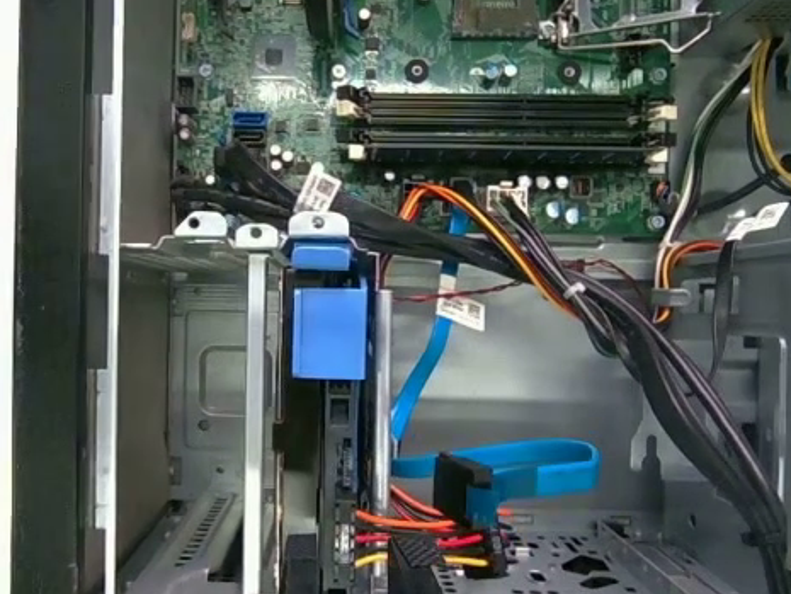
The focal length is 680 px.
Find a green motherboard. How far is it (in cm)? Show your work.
Location: (436, 21)
Edges: (179, 63), (669, 63)
Apparent size = 669 − 179 = 490 px
Real size ≈ 24.4 cm
Distance = focal length × real size ÷ apparent size = 680 × 24.4 ÷ 490 = 33.9 cm
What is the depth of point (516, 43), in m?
0.335
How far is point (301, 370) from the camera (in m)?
0.196
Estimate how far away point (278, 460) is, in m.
0.202
